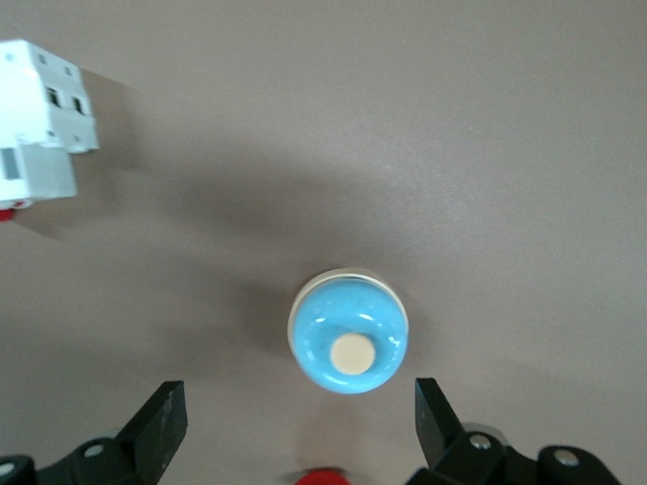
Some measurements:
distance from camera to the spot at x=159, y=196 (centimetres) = 21
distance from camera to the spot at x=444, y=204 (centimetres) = 21
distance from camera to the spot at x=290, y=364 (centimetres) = 22
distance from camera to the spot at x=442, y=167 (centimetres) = 20
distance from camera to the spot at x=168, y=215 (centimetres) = 21
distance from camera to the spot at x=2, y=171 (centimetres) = 17
